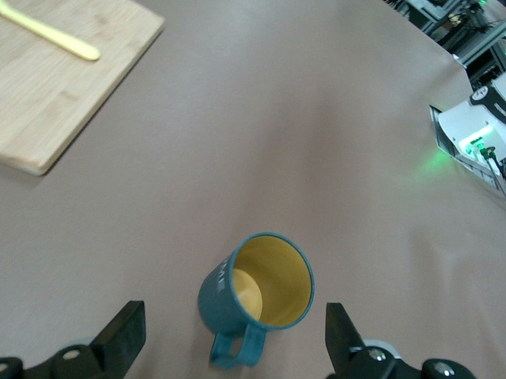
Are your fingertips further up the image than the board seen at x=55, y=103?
no
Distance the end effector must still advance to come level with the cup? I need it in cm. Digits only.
16.8
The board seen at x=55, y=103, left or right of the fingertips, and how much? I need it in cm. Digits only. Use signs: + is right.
-20.8
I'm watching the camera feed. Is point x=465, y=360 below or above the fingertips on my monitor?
below
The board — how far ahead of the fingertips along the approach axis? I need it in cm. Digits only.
18.1
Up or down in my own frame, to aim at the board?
up
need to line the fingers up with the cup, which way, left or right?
right
